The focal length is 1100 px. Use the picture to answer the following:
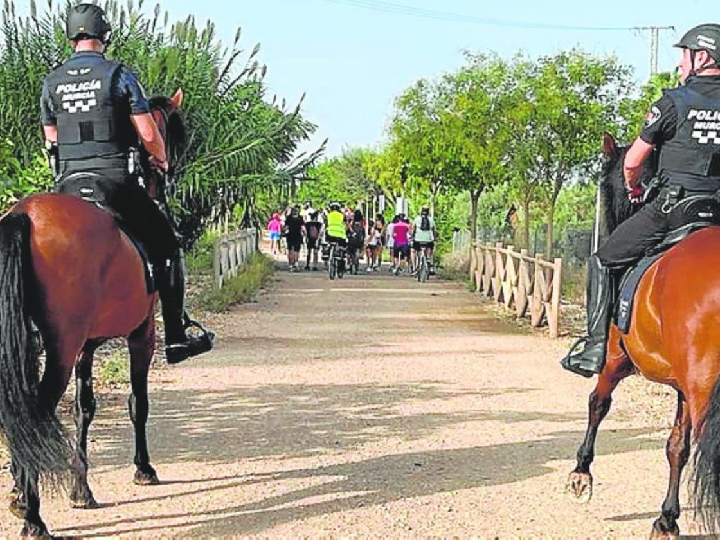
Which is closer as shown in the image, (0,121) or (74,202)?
(74,202)

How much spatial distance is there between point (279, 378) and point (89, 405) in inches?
194

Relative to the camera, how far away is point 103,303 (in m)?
6.31

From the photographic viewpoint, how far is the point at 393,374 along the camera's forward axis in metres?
12.6

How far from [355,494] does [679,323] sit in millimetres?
2632

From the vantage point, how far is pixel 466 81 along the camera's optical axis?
2681cm

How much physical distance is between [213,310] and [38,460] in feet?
44.2

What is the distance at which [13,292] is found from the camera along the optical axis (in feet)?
18.8

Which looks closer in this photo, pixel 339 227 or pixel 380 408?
pixel 380 408

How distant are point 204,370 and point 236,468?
191 inches

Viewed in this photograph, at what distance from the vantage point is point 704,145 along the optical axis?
6.17 metres

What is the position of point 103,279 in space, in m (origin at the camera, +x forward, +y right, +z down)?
(6.28, -1.47, 0.06)

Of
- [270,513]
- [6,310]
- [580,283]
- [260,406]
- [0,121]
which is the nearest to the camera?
[6,310]

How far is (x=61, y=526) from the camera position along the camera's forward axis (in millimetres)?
6404

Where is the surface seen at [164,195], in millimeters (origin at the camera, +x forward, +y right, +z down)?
(7637, -1361, -516)

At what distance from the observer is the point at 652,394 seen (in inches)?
460

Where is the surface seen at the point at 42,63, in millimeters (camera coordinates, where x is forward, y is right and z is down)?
(22837, -6599, -4299)

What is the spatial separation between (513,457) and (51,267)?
13.4 feet

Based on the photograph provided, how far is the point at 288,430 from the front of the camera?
30.5ft

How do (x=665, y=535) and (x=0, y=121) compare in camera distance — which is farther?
(x=0, y=121)

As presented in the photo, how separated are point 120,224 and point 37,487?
1.66m

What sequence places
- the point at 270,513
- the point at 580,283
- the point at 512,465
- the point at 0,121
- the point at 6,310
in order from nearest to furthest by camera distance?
the point at 6,310
the point at 270,513
the point at 512,465
the point at 0,121
the point at 580,283

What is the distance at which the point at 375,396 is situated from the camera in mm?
11079
